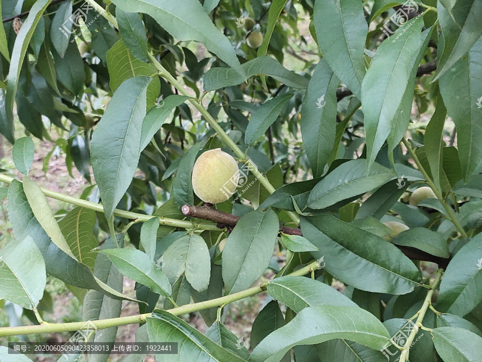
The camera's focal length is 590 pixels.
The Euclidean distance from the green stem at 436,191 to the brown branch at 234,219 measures 7 in.
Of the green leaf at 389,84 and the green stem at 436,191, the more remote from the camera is the green stem.
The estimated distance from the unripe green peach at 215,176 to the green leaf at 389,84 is 7 in.
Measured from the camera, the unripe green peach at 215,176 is 19 in away.
